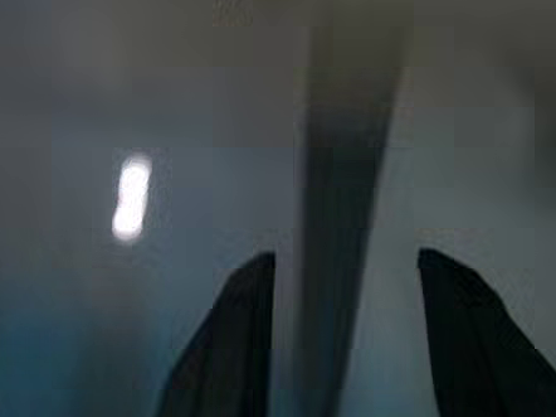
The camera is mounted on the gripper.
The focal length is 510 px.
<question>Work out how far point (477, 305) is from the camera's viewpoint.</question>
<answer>3.3 inches</answer>
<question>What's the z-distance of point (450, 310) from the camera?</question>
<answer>3.4 inches</answer>
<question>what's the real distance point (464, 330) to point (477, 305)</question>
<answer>0.2 inches</answer>
